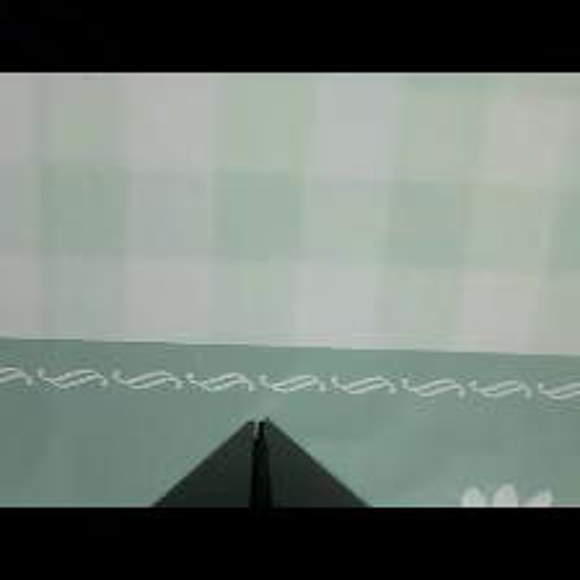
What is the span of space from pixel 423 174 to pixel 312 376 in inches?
4.52

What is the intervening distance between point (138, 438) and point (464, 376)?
6.96 inches

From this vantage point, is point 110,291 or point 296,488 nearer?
point 296,488

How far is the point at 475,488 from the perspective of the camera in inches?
12.98

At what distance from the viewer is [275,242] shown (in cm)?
29.2

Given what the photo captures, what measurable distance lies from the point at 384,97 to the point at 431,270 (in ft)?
0.285

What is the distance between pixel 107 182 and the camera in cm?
27.8

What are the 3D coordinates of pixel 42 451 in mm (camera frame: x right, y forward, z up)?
(-109, 309, -68)

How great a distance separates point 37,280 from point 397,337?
182 millimetres

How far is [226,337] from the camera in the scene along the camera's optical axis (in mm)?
302

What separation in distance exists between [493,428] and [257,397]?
132 millimetres

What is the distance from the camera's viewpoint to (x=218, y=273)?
0.293m

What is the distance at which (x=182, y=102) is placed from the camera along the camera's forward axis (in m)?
0.271

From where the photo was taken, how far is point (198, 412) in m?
0.311

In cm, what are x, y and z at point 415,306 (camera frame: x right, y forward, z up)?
(8.4, 30.3, 0.8)

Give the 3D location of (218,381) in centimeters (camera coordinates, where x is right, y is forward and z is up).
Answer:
(-1.7, 30.8, -3.1)

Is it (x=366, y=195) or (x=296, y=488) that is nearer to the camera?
(x=296, y=488)

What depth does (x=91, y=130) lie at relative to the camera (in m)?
0.272

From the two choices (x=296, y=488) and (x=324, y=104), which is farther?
(x=324, y=104)

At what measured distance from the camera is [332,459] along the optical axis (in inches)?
12.74

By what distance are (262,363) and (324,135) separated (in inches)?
4.59
